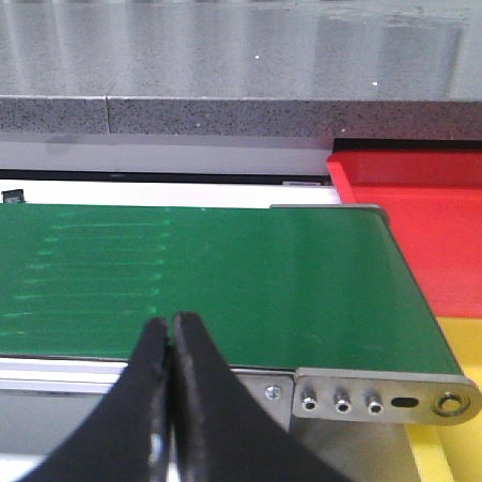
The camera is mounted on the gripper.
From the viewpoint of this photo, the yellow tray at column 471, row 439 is 28.1 cm away.
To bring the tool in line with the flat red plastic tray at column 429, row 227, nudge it right.
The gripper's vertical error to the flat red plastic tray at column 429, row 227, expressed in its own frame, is 10.3 cm down.
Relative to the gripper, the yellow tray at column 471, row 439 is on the right.
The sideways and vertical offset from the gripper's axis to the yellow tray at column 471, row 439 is 15.7 cm right and 14.0 cm down.
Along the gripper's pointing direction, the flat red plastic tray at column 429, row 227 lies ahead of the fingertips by 33.5 cm.
